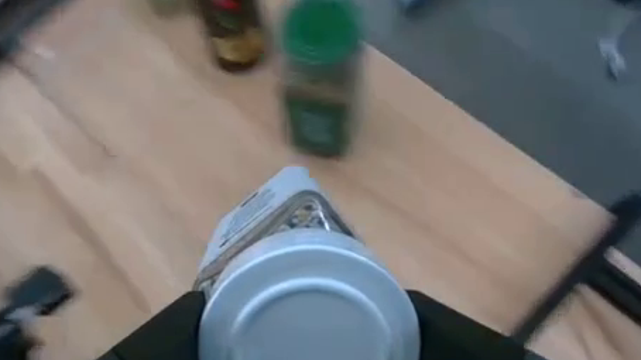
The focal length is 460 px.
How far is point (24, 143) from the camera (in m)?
0.554
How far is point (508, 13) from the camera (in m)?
1.324
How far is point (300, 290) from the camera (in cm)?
8.6
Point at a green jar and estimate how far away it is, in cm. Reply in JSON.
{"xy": [319, 71], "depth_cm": 23.6}
